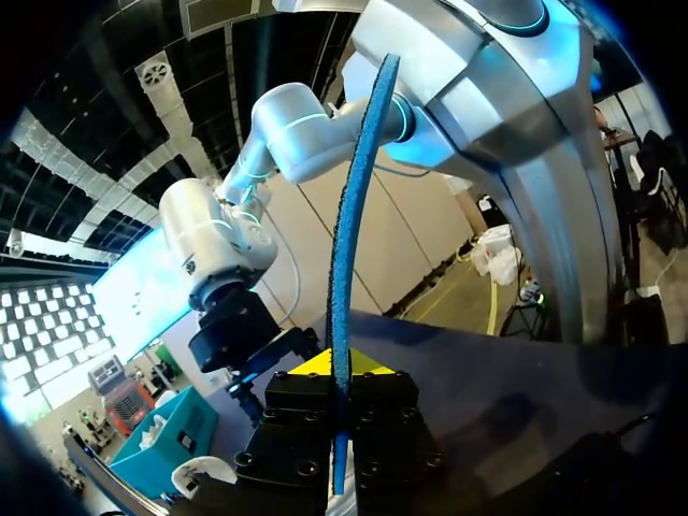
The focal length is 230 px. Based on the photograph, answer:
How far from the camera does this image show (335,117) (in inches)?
13.50

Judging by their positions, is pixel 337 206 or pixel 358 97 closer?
pixel 358 97

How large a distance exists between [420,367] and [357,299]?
1994mm

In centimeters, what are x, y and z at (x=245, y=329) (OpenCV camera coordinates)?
(-9.2, 6.3, 19.6)

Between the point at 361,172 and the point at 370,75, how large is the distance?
50.2 centimetres

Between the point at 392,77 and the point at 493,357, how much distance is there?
13.65 inches

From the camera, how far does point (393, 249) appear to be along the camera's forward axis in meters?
2.431

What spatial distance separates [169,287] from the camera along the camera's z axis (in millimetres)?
1222

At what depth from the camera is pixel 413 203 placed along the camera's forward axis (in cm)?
247.0

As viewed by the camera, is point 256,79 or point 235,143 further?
point 235,143

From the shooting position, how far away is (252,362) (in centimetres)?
21.4

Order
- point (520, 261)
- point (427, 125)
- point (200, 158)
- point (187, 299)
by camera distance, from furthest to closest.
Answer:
1. point (200, 158)
2. point (520, 261)
3. point (427, 125)
4. point (187, 299)

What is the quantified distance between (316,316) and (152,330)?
1.558m

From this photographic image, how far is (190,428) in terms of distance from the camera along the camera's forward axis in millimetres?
381

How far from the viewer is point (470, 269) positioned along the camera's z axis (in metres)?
2.167

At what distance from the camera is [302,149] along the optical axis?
33.1cm

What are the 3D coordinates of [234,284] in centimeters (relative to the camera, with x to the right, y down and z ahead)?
(-12.4, 2.4, 24.1)

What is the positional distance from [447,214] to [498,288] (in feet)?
4.311

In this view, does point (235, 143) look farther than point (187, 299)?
Yes

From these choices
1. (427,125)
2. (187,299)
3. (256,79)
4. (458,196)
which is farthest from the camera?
(256,79)

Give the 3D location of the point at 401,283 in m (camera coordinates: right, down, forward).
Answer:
(0.658, 0.222, 2.463)

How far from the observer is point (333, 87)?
12.432 ft

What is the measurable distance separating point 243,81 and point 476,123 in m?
4.758
